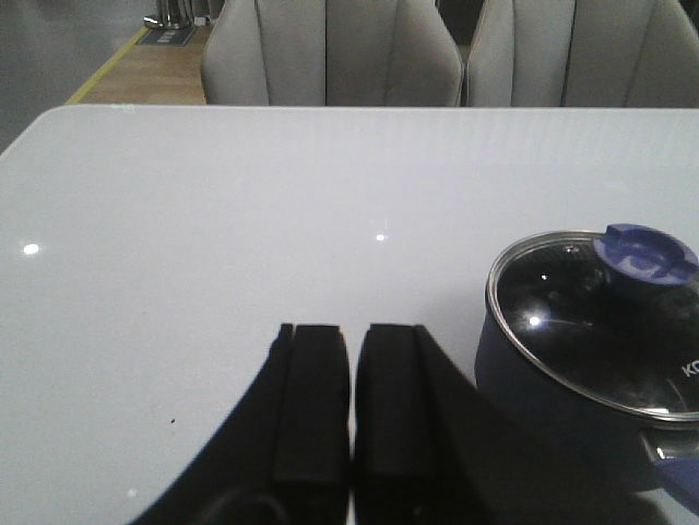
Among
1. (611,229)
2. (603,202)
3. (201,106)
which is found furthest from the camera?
(201,106)

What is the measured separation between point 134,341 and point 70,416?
75 mm

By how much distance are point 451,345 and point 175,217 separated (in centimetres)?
32.9

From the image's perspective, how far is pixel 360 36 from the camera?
1.08 m

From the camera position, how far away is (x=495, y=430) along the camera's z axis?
77mm

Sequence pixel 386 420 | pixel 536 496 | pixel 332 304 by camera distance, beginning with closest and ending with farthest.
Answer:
pixel 536 496 < pixel 386 420 < pixel 332 304

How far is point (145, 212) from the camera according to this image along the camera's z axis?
0.59 metres

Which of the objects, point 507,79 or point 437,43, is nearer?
point 437,43

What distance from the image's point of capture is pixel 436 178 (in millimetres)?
672

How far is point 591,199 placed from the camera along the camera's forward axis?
2.112ft

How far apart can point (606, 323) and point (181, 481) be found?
32.2 centimetres

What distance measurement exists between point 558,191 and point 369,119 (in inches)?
11.73

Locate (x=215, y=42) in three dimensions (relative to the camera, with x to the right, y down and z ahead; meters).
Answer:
(-0.245, -0.356, 0.979)

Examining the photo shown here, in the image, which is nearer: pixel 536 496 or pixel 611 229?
pixel 536 496

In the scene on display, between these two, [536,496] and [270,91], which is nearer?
[536,496]

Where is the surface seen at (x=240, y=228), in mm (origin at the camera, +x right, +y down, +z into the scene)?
(-118, -11, 574)

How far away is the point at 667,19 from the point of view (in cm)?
105.8

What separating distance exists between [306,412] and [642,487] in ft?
1.06

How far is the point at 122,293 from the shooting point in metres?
0.48

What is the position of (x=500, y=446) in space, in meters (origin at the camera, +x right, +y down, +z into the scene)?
(0.020, 0.028, 0.073)

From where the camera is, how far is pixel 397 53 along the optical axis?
1067 millimetres

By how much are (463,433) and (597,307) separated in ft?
0.98

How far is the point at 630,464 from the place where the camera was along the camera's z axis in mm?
309
